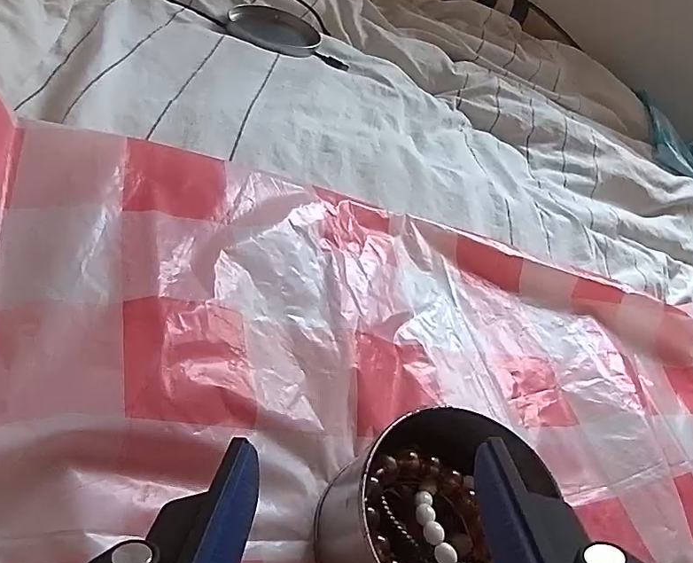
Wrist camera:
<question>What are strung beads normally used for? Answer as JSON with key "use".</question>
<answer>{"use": "worn as jewellery"}</answer>
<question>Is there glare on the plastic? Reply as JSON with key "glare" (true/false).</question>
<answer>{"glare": true}</answer>
<question>Does the tin at <345, 562> appear closer to the camera than the spot at pixel <450, 357> in this picture?</question>
<answer>Yes</answer>
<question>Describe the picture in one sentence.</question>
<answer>A gripper reaches toward a round metal container of brown and white beads on a red and white checked plastic sheet, with striped pale fabric and a round grey object behind.</answer>
<question>Work out how far the spot at pixel <25, 6> is from the camera's viewpoint. Write numbers in words.</question>
<answer>Three hundred one millimetres</answer>
<question>i need the depth for the spot at pixel <327, 311>
Write numbers in words.</question>
<answer>Two hundred seventy-six millimetres</answer>
<question>In this picture, how far from the camera is the spot at pixel <12, 433>? Write numbers in words.</question>
<answer>One hundred fifty-five millimetres</answer>
